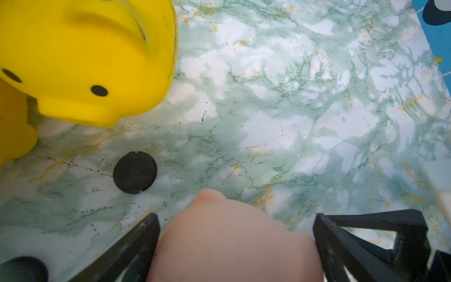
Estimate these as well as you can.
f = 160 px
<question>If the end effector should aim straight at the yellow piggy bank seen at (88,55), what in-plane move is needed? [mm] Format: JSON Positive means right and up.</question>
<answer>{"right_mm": -68, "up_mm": 85}</answer>
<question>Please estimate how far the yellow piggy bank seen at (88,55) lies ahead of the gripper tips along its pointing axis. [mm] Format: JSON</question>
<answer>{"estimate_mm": 19}</answer>
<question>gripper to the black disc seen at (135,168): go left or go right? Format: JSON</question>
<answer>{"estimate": "left"}</answer>
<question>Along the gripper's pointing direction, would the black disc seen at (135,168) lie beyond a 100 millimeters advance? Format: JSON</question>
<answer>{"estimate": false}</answer>
